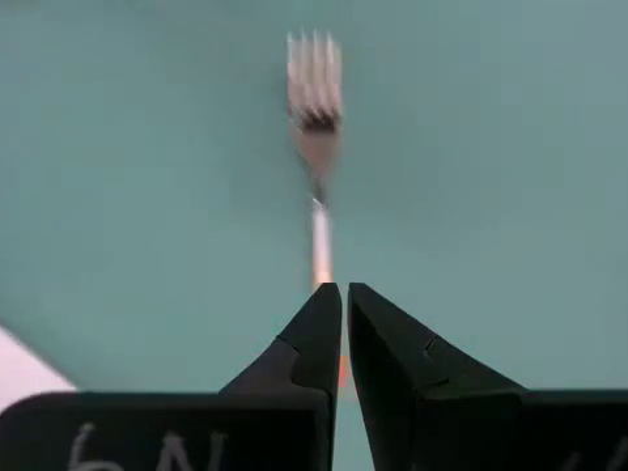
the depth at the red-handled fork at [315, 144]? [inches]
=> Roughly 7.9 in.
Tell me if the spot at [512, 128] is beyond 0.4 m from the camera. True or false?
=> False.
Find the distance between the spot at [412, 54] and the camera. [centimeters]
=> Roughly 18.8 cm.
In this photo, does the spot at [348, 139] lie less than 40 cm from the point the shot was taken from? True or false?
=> True.
